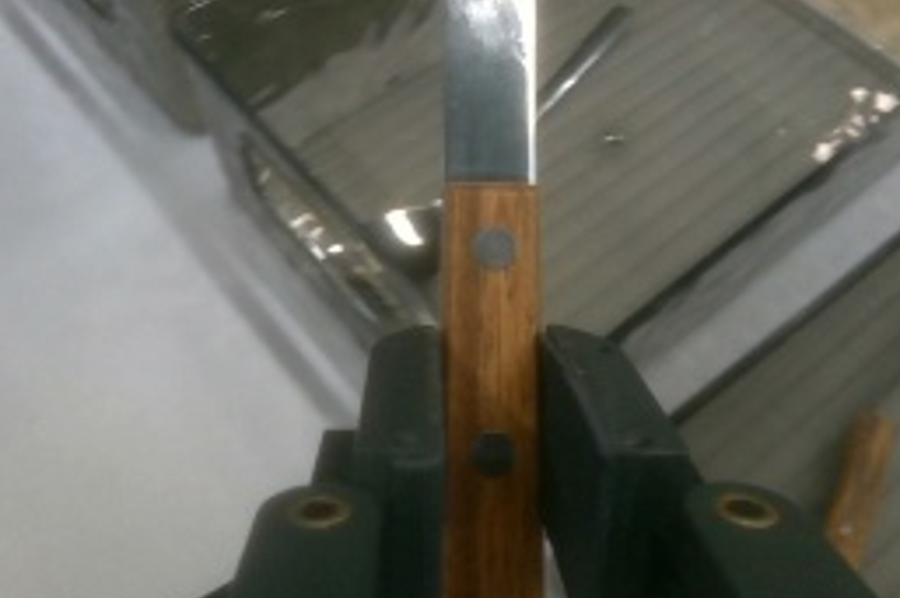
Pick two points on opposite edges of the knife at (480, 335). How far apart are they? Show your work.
Real span ≈ 1.0 cm
Endpoints: (446, 335), (537, 335)
Span in pixels = 537 - 446 = 91 px
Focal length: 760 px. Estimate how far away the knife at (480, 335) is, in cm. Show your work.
Depth = focal length × real span / span in pixels = 760 × 1.0 / 91 = 8.4 cm
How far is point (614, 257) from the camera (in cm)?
27.0
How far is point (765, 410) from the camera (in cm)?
24.4
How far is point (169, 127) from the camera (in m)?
0.29
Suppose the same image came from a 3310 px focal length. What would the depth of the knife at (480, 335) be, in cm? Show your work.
Depth = focal length × real span / span in pixels = 3310 × 1.0 / 91 = 36.4 cm
